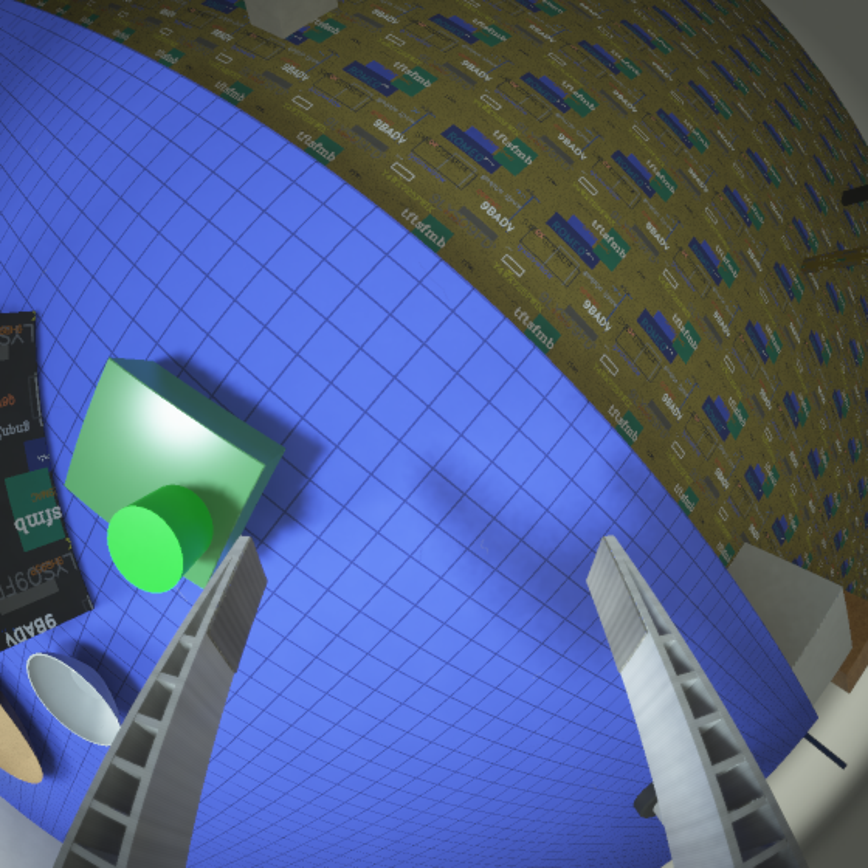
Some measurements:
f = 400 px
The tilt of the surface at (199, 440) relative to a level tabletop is 0 deg.
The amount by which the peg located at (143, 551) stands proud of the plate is 3.0 centimeters.
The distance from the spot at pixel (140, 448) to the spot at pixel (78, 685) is 23.0 centimeters.
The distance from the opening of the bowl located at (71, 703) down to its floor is 2.7 centimeters.
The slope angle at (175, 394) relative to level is 90 deg.
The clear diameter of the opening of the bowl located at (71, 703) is 7.9 centimeters.
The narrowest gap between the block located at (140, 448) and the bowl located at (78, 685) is 13.0 centimeters.
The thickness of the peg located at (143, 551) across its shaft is 3.2 centimeters.
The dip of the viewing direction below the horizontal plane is 78 deg.
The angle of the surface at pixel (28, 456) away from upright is 34 deg.
